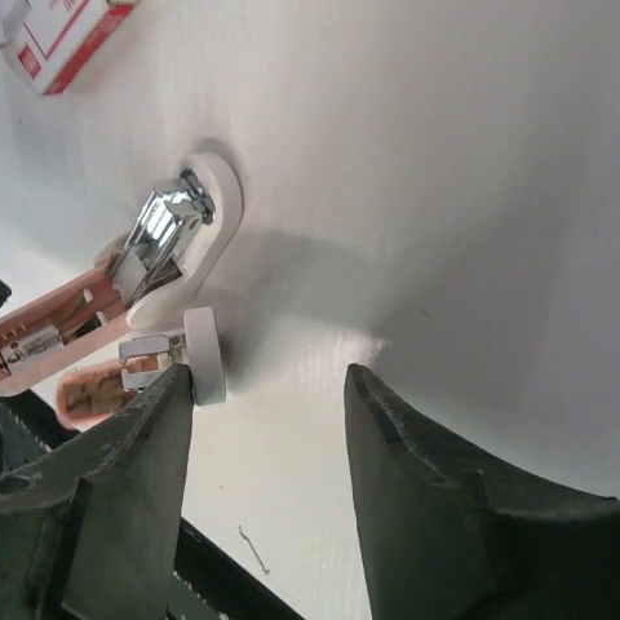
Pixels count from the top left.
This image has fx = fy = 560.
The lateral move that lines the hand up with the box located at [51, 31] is seven centimetres left.
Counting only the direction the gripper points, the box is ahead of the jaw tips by eleven centimetres.
